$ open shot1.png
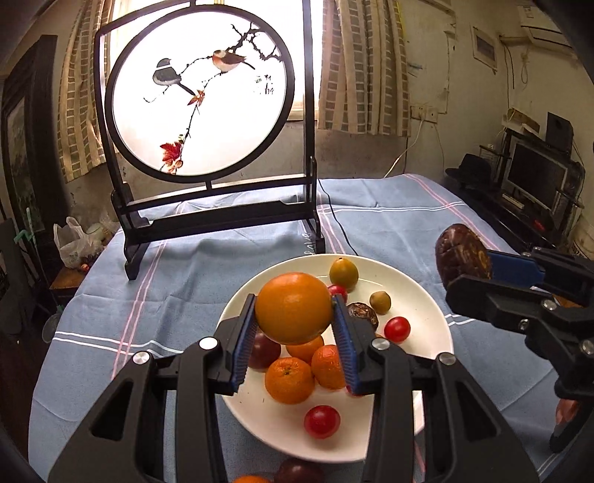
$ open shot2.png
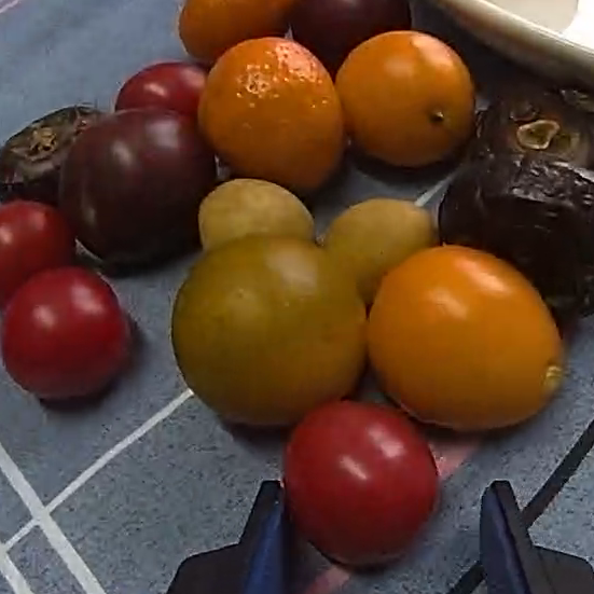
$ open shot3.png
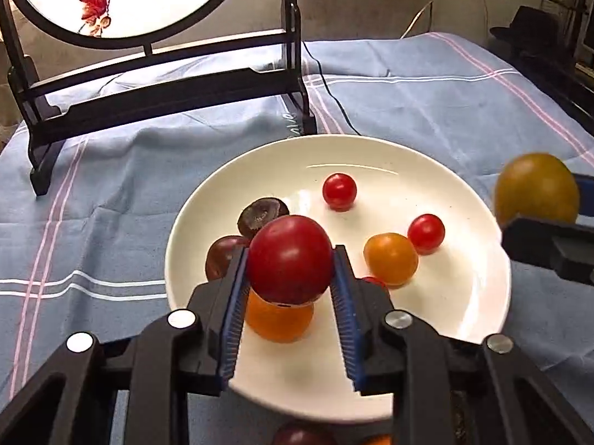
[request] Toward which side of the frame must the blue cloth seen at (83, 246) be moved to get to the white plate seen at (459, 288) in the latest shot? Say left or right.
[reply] right
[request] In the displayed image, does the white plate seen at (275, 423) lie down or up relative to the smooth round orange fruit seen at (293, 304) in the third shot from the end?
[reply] down
